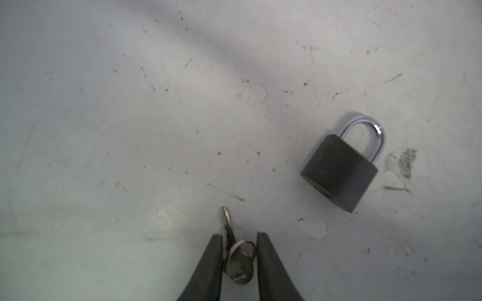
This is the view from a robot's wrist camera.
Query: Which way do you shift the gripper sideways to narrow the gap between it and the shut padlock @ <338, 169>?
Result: right
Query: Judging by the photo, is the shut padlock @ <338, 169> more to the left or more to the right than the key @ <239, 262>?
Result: right
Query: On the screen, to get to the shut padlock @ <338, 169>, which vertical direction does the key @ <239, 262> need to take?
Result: up
